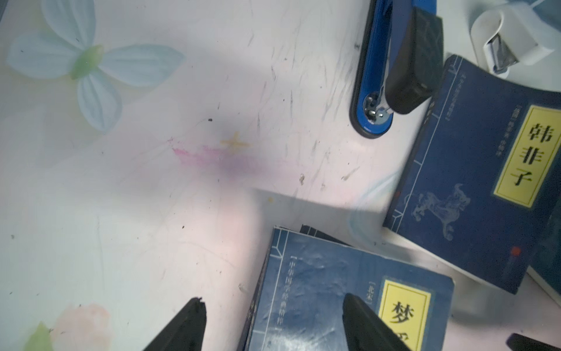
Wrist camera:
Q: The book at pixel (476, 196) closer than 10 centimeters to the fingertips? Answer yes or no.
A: No.
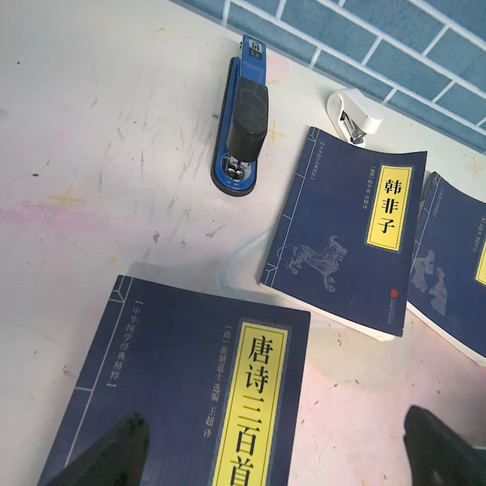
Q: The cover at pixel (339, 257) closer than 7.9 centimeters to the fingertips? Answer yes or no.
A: No.
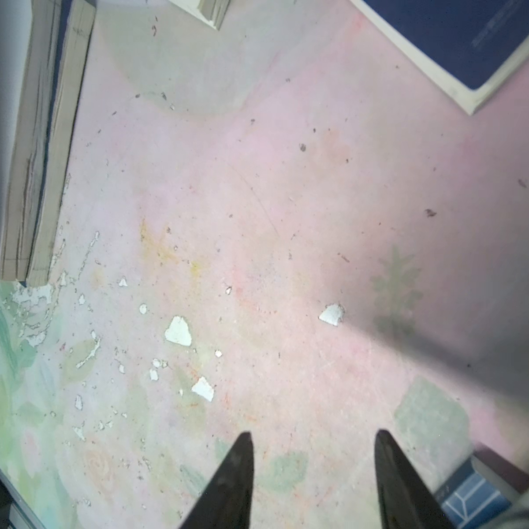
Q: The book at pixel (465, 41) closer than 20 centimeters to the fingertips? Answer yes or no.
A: Yes.
